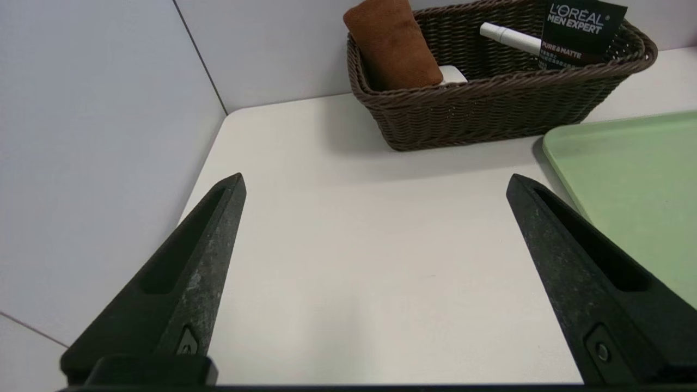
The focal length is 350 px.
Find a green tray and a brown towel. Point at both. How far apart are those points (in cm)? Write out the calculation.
Green tray: pixel (623, 161), depth ≈ 36.1 cm
Brown towel: pixel (381, 23), depth ≈ 40.3 cm
Gap in the image plane ≈ 29.5 cm
Depth gap = 40.3 - 36.1 = 4.2 cm
Straight-line distance = sqrt(gap in the image plane^2 + depth gap^2) = sqrt(29.5^2 + 4.2^2) = 29.8 cm
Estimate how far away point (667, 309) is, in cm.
6.8
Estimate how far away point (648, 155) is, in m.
0.361
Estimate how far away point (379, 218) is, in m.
0.368
